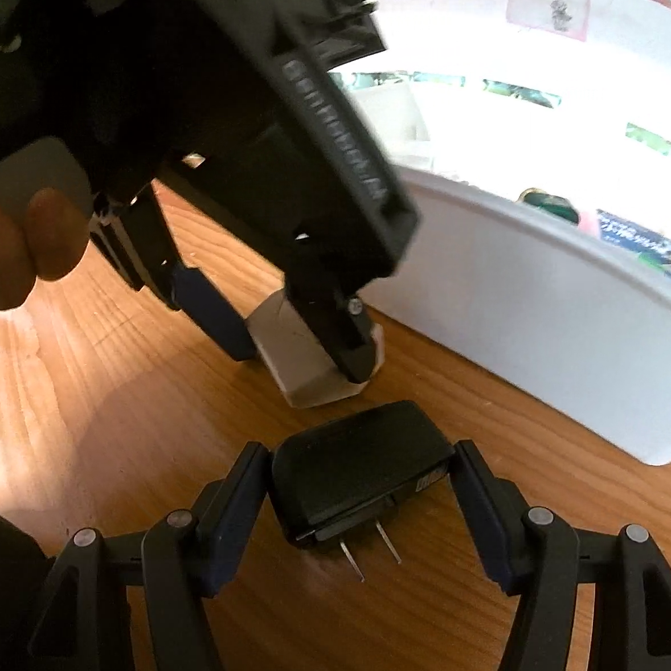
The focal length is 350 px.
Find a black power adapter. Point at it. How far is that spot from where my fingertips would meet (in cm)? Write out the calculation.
Where the fingertips would meet: pixel (364, 453), depth ≈ 12.9 cm
Black power adapter: pixel (342, 474), depth ≈ 9.9 cm
Forward = object depth − fingertip depth = 9.9 − 12.9 = -3.0 cm
Right of the fingertips ≈ -0.7 cm
Down from the fingertips ≈ -0.2 cm
Distance = √(forward² + right² + down²) = √((-3.0)² + (-0.7)² + (-0.2)²) = 3.1 cm
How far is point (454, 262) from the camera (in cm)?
12.2
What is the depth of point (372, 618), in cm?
9.5
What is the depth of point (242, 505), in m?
0.09
